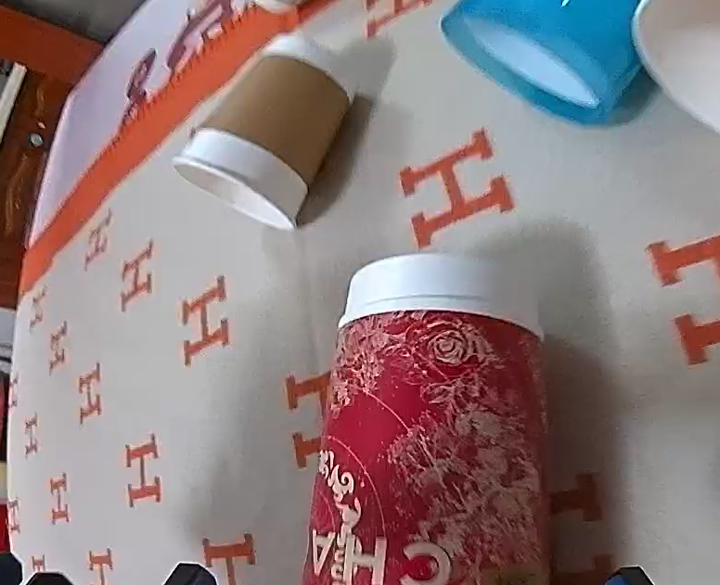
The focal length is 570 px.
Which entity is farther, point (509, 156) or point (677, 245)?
point (509, 156)

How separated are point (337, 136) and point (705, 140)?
190 millimetres

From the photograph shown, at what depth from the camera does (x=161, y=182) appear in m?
0.446

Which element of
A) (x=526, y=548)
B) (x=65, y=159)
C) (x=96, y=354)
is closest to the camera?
(x=526, y=548)

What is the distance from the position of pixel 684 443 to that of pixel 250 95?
239mm

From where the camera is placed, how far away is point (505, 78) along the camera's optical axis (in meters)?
0.233

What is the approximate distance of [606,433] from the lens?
0.173 m

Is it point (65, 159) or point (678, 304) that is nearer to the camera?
point (678, 304)

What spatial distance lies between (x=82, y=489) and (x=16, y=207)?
139.5 cm

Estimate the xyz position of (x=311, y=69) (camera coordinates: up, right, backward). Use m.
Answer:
(0.112, -0.025, -0.270)

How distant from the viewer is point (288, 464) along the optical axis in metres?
0.265

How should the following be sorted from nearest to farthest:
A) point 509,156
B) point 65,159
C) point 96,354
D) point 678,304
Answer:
point 678,304 → point 509,156 → point 96,354 → point 65,159

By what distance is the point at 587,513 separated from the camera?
0.168 metres

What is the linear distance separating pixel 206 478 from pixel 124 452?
0.113 metres

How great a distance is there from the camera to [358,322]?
169 millimetres

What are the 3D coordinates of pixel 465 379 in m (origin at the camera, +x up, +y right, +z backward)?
(-0.023, 0.028, -0.149)

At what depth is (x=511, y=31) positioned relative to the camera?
17.6cm

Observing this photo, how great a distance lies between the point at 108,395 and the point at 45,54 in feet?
2.150

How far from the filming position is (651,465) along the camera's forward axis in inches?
6.28

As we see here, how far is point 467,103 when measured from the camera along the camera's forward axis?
25.5 centimetres

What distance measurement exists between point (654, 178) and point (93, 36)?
2.876ft

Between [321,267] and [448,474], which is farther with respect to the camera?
[321,267]

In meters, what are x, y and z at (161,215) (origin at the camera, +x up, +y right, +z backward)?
(0.066, -0.154, -0.428)
